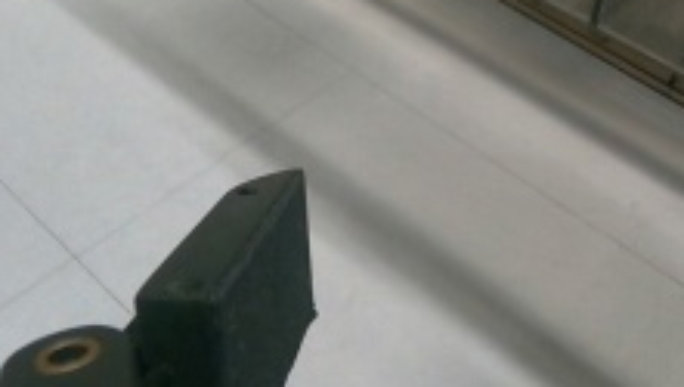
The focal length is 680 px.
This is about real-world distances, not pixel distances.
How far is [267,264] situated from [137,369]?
20 millimetres

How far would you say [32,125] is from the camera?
200mm

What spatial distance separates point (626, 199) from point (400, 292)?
0.221 feet

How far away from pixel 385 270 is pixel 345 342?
20 mm

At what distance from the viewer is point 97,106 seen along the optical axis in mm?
204

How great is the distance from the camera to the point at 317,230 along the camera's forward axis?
17.3 cm

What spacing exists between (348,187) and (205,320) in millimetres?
112

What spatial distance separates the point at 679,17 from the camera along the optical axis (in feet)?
0.33

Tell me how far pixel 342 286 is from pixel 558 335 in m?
0.05

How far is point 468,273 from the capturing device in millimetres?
163

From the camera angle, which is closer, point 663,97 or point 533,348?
point 533,348

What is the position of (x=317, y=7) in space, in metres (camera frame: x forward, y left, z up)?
(0.229, 0.008, 0.062)

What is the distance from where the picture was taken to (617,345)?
0.15 meters

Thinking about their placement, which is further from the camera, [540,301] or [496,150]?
[496,150]

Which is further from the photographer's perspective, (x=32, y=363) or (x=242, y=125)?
(x=242, y=125)

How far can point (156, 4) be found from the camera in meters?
0.23

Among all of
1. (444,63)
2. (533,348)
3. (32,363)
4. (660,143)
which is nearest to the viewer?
(32,363)

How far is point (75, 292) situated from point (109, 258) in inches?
0.42

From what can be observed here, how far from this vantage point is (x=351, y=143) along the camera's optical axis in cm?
19.0

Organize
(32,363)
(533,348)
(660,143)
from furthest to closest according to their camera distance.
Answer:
1. (660,143)
2. (533,348)
3. (32,363)

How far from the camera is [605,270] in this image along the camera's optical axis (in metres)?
0.16

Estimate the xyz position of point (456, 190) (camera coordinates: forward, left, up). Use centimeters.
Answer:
(17.8, -3.1, 0.1)

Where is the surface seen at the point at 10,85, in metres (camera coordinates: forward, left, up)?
(0.210, 0.094, 0.031)
